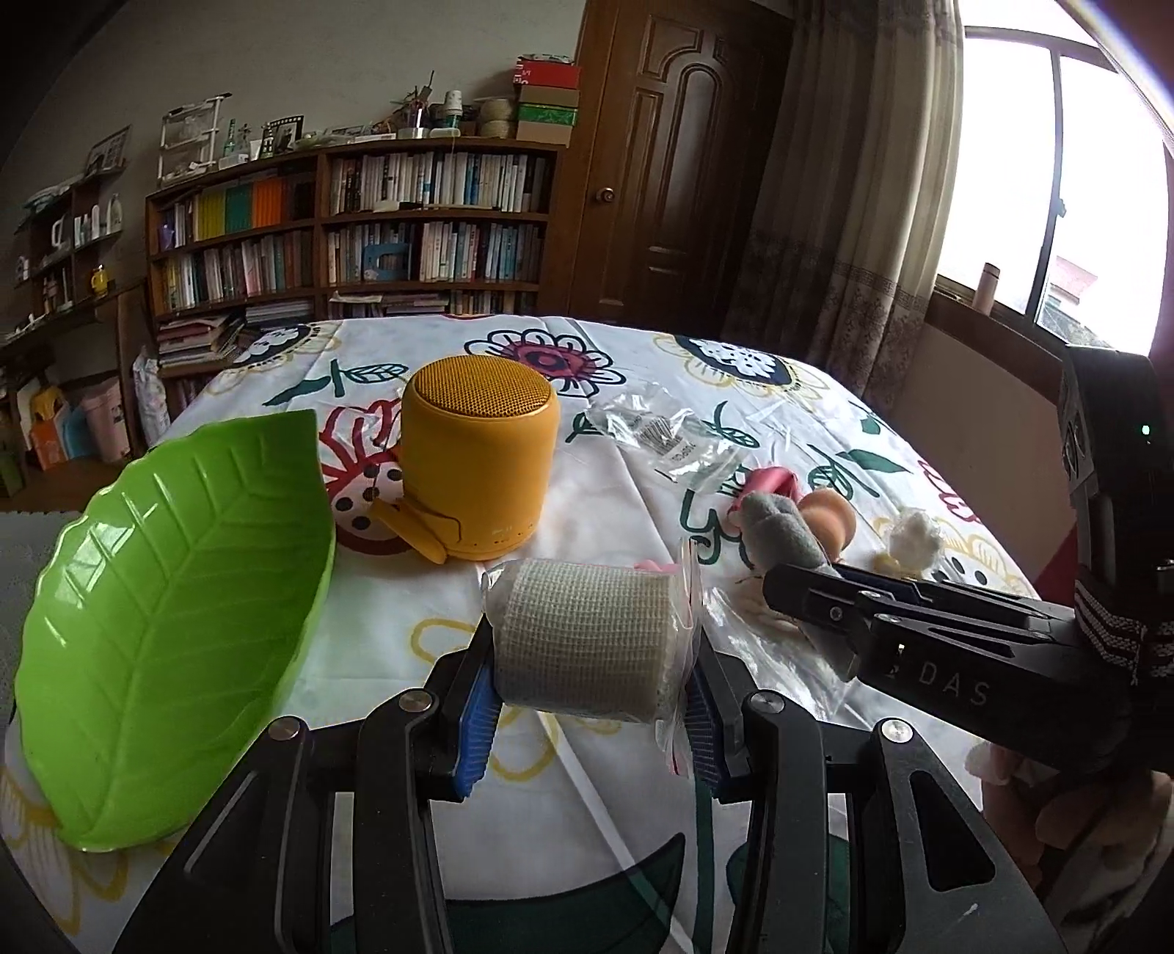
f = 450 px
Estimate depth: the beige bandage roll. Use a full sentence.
The beige bandage roll sits 3.6 in from the camera.
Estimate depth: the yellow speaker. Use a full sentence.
The yellow speaker sits 6.8 in from the camera.
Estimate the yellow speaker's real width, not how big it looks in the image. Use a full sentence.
The estimated width of the yellow speaker is 2.7 in.
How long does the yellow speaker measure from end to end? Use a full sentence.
Measured along its longest side, the yellow speaker is about 4.0 in.
